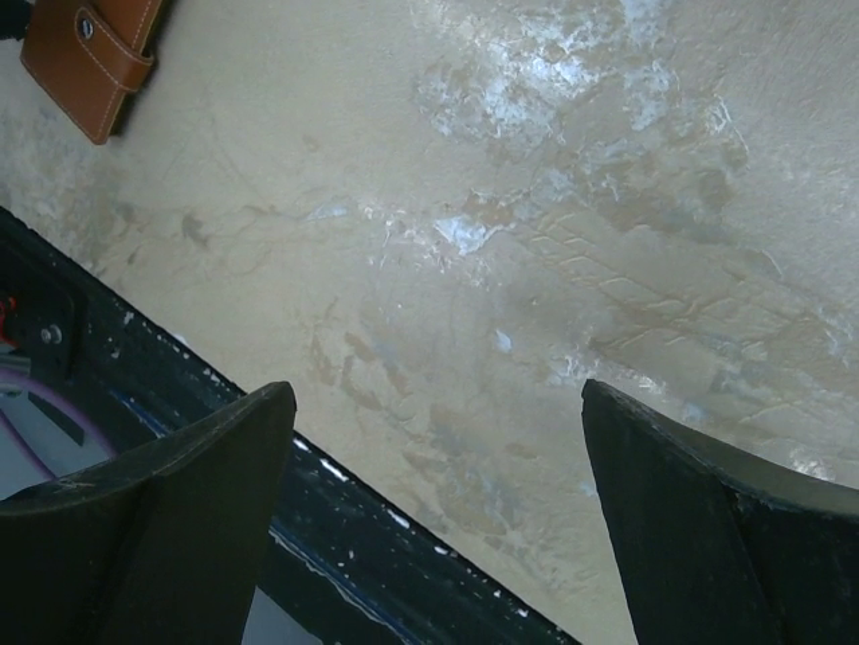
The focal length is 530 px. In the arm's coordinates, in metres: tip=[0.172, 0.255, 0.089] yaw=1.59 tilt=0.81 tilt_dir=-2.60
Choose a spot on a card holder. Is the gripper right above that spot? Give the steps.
Card holder: at (87, 46)
Where the gripper would land: (524, 342)
Error right in the picture ≈ -0.223 m
Error up in the picture ≈ 0.136 m
Picture right, in the arm's axes = (cos(yaw), sin(yaw)) = (cos(1.59), sin(1.59)) = (-0.019, 1.000)
Picture up, in the arm's axes = (-sin(yaw), cos(yaw)) = (-1.000, -0.019)
Move = error right * picture right + error up * picture up = -0.223 * (-0.019, 1.000) + 0.136 * (-1.000, -0.019) = (-0.132, -0.226) m
Target = tip + move = (0.172, 0.255) + (-0.132, -0.226) = (0.040, 0.029) m
Length of the move = sqrt((-0.132)^2 + (-0.226)^2) = 0.262 m
Lined up (within 0.02 m)? 0.262 >= 0.02, so no
